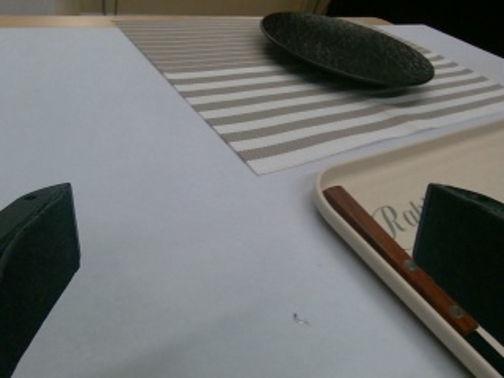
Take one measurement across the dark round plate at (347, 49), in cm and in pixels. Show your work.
Physical size ≈ 20.3 cm
Edges: (262, 21), (431, 77)
Size in pixels = √((431 - 262)² + (77 - 21)²) = 178 px
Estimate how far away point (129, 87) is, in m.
0.291
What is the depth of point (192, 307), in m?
0.154
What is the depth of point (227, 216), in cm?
19.8
